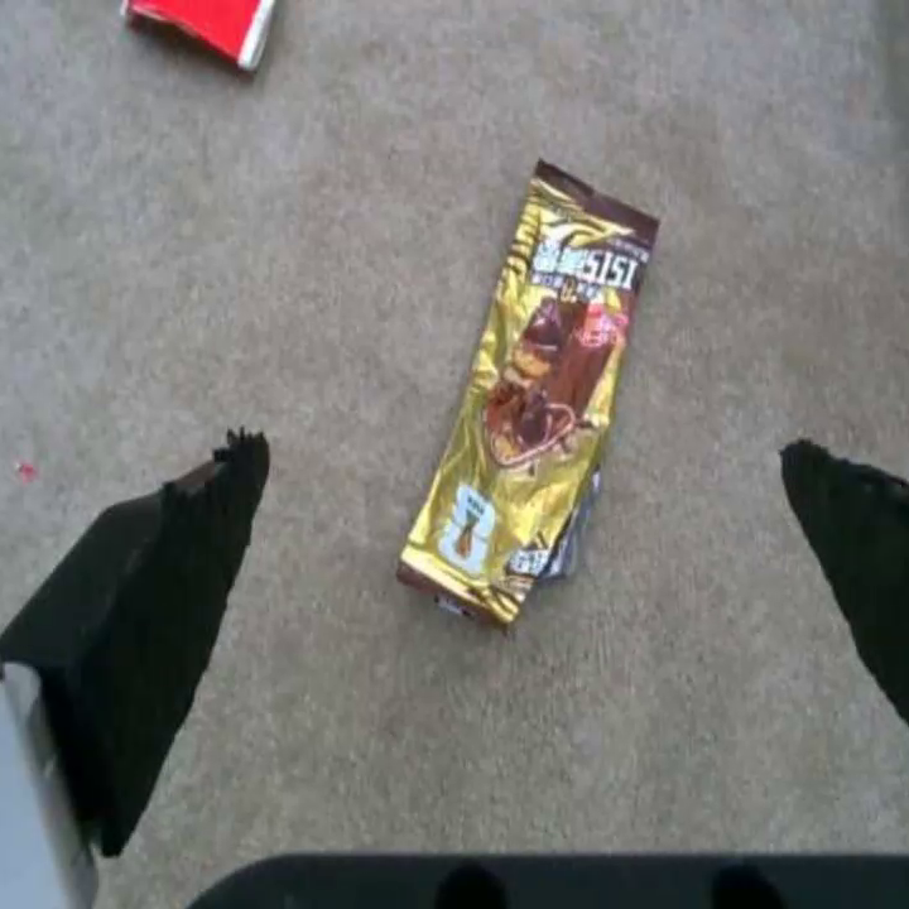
Side to side, the width of the gold-brown snack wrapper at (525, 450) is about 0.07 m.
The depth of the gold-brown snack wrapper at (525, 450) is 0.30 m.
Tip to tip, the gold-brown snack wrapper at (525, 450) measures about 0.20 m.
